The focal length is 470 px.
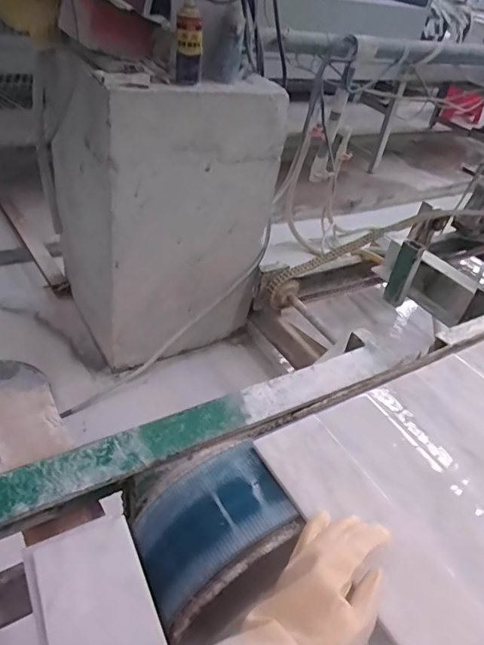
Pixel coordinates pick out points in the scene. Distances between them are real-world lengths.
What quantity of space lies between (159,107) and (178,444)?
85.0 cm

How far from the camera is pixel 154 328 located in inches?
62.08

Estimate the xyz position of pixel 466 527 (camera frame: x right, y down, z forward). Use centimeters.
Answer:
(25.0, 22.8, 52.8)

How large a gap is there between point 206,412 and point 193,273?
927mm

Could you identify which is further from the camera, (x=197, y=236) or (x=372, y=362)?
(x=197, y=236)

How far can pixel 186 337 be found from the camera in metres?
1.680

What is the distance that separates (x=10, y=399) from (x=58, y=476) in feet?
0.773

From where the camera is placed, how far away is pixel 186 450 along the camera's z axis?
0.617 m

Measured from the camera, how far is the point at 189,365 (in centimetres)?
173.9

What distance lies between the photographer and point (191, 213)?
1.394 m

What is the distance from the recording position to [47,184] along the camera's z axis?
5.328ft

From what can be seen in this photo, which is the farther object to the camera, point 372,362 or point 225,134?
point 225,134

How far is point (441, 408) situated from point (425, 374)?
2.72 inches

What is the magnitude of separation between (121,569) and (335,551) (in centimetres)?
24.7

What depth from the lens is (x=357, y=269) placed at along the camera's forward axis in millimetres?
2174

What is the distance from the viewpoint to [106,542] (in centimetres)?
53.4

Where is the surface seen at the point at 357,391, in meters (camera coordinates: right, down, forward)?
(0.170, 0.101, 0.697)

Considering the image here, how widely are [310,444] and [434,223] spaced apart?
1.567 meters

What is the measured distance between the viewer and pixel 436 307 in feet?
4.799

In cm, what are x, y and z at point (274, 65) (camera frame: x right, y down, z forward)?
(10.2, -80.5, 148.0)

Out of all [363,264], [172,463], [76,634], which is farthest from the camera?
[363,264]

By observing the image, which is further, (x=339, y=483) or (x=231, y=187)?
(x=231, y=187)

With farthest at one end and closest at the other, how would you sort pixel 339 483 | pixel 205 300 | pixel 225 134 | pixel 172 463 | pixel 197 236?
pixel 205 300, pixel 197 236, pixel 225 134, pixel 172 463, pixel 339 483
